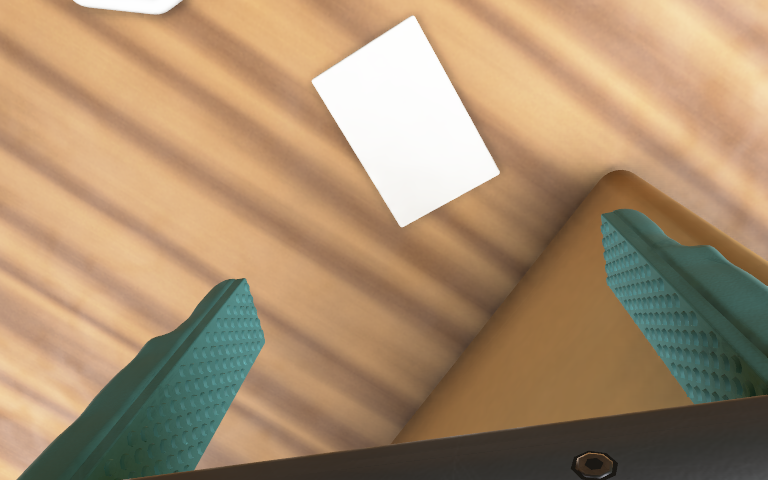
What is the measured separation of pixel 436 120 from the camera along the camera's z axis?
296mm

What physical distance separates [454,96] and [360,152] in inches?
2.18

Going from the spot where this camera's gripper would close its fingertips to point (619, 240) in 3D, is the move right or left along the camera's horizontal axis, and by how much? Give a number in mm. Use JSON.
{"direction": "right", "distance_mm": 51}

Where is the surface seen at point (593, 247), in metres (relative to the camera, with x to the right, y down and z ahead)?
(0.092, 0.003, 0.259)

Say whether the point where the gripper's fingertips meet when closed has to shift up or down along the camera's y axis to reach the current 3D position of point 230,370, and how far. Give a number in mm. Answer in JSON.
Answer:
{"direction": "down", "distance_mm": 24}

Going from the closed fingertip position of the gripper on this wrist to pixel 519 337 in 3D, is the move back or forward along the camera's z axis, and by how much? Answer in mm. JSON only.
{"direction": "forward", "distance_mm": 90}

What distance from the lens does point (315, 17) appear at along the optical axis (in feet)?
0.94

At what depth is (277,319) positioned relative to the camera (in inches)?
13.48

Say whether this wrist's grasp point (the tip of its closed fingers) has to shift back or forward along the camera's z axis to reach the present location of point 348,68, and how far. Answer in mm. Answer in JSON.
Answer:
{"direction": "forward", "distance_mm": 106}

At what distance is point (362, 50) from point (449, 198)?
0.284ft

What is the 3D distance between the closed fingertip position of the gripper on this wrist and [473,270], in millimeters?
143

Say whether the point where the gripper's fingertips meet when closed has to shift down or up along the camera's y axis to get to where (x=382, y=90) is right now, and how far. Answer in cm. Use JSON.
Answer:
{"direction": "up", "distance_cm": 8.8}

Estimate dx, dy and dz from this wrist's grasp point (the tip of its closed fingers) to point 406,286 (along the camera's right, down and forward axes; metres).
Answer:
(0.000, 0.013, 0.144)

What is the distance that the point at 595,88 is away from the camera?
28.7 centimetres

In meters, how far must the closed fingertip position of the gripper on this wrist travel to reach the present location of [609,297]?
0.08

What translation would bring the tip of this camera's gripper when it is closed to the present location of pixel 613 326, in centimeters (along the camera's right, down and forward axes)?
(6.9, 1.8, 2.4)

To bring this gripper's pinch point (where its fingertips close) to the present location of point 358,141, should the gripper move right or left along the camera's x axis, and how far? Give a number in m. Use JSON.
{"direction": "left", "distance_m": 0.025}

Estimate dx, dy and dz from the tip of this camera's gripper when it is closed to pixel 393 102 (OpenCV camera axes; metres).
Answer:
(-0.008, -0.082, 0.110)

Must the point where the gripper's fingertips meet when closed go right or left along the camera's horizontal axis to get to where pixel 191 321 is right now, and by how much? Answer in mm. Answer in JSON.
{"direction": "left", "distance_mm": 65}
